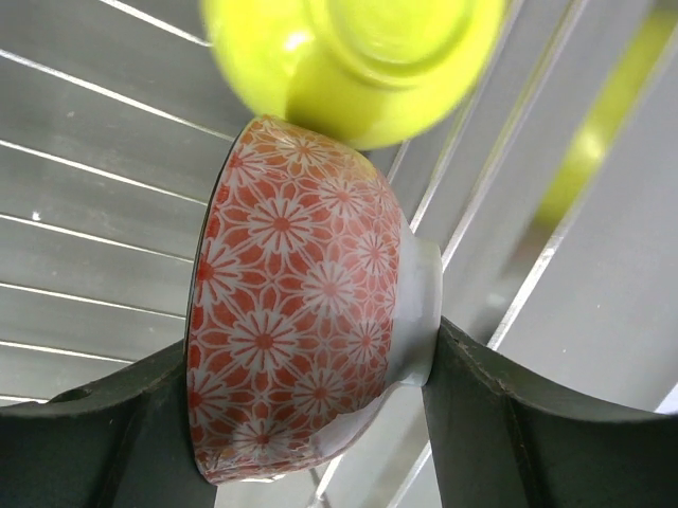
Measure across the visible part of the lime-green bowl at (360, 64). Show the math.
Actual size ~ 8.8 cm
Edge pixels: (222, 75), (479, 75)
Apparent size = 479 - 222 = 257 px
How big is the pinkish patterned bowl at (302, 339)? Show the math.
Actual size ~ 8.5 cm
Edge pixels: (293, 470), (336, 141)
Apparent size = sqrt((336 - 293)**2 + (470 - 141)**2) = 332 px
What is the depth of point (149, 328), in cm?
22.5
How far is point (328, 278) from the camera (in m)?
0.090
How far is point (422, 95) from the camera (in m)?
0.133
